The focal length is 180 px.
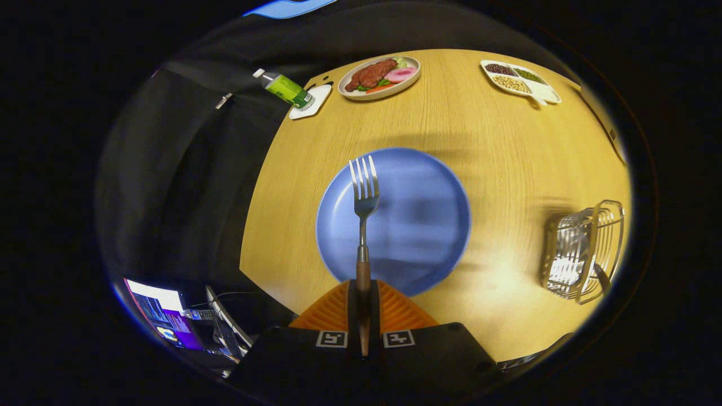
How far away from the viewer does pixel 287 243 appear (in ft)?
1.082

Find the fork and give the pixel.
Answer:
(364, 197)

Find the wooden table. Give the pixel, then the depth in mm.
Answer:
(496, 140), 191 mm

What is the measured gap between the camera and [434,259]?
197mm

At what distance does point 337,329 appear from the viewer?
7.4cm

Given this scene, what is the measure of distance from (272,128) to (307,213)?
2.347 ft

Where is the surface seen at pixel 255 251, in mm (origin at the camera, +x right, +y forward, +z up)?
(-268, 384, -115)

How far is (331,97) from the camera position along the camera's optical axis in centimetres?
39.3

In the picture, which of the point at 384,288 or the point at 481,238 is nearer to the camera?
the point at 384,288

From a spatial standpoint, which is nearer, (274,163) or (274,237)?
(274,237)

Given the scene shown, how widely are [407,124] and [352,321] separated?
30.2 cm

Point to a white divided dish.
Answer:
[518,78]

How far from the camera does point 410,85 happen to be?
284mm

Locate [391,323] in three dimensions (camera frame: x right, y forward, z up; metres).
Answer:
(0.014, 0.081, -0.069)

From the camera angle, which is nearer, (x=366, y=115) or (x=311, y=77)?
(x=366, y=115)

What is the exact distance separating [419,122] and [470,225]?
0.200m

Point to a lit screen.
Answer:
(163,316)

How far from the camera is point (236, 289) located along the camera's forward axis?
2.457 feet

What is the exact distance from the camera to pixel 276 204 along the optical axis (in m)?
0.376

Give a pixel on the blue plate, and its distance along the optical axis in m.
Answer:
(428,225), 0.211 m

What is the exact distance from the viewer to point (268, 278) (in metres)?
0.341

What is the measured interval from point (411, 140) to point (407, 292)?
0.786 feet

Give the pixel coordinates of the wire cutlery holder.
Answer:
[584,251]
